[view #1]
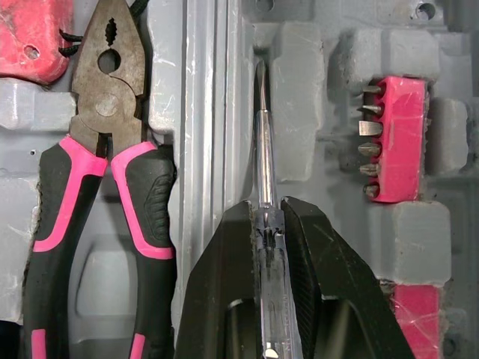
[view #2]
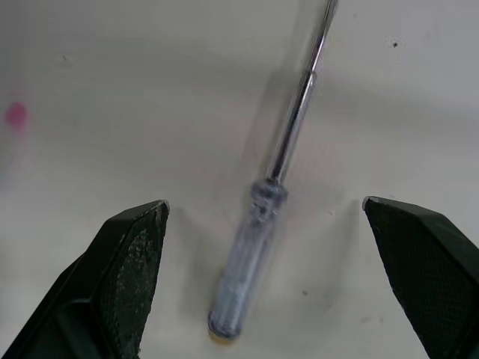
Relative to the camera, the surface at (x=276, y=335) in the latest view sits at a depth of 0.118 m.
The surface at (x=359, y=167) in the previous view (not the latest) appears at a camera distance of 0.113 m.
